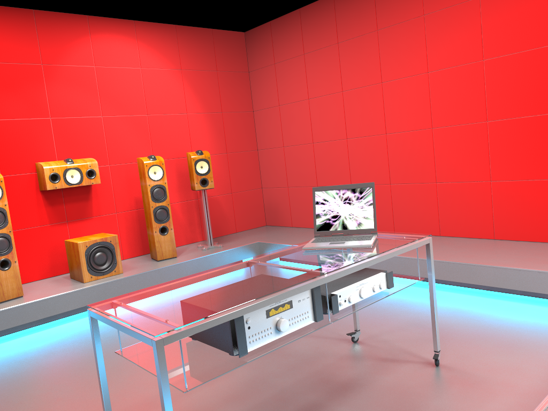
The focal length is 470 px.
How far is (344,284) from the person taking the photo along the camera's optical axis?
211cm

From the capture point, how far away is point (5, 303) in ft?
12.3

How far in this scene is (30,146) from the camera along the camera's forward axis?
439 cm

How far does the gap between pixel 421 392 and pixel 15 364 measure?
2.57m

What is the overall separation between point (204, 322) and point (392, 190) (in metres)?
3.56

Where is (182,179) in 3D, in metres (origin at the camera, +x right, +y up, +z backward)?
(-1.05, 0.30, -5.45)

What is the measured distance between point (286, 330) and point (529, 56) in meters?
3.11

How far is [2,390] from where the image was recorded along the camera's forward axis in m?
2.74

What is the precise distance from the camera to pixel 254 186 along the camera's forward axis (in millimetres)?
6158

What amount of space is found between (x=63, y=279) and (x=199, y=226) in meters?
1.69

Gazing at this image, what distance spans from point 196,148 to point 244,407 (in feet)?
12.4

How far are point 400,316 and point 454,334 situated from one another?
0.44m

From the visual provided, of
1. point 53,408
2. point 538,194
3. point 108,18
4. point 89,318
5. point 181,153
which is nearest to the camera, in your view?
point 89,318

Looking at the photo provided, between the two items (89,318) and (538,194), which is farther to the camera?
(538,194)

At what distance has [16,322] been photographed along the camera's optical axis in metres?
3.61

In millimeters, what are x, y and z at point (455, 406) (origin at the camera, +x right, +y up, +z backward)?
(794, -881, -2074)

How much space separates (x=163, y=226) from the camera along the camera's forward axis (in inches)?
186

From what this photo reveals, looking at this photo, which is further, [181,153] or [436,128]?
[181,153]

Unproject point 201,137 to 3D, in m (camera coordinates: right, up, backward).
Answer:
(-0.86, 0.81, -5.62)

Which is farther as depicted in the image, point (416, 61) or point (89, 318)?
point (416, 61)

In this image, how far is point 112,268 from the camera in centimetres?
429

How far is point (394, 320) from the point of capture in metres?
3.14

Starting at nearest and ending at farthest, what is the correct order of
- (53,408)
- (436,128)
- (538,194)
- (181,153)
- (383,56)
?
(53,408), (538,194), (436,128), (383,56), (181,153)
